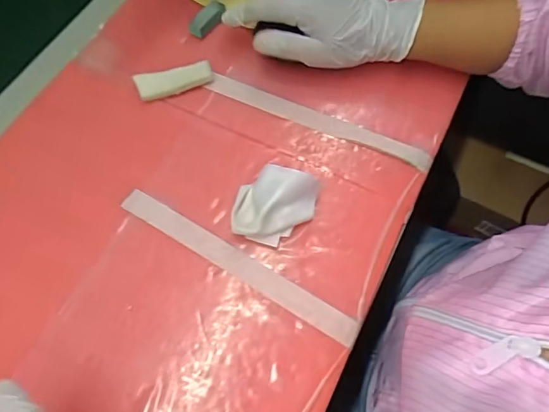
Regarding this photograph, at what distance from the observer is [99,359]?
31.1 centimetres

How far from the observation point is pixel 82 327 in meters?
0.319

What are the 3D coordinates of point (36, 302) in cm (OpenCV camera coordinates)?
(-17.4, 7.1, 32.6)

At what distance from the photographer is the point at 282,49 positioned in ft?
1.261

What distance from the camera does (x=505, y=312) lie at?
0.747ft

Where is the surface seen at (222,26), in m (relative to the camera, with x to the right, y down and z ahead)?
(-0.049, -0.170, 0.421)

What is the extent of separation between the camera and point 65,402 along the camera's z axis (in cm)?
29.7

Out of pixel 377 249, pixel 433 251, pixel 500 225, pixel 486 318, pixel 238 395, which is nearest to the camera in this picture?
pixel 486 318

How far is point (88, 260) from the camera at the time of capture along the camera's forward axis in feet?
1.111

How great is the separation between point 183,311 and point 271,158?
14.4 cm

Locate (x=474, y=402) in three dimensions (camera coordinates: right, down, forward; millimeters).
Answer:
(97, 96, 217)

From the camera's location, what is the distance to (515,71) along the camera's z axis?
370mm

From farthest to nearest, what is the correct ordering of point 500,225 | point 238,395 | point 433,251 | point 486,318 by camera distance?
point 500,225, point 433,251, point 238,395, point 486,318

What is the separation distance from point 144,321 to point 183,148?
148 mm

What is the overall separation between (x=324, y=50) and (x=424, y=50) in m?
0.090

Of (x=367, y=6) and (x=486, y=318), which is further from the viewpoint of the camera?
(x=367, y=6)

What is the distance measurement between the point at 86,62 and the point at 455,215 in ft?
1.624

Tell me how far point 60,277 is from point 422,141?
1.034 feet

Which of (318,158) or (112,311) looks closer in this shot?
(112,311)

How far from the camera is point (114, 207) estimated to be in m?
0.359

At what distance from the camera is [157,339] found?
0.319 metres

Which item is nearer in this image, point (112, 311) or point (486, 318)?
point (486, 318)

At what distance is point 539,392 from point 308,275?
6.55 inches
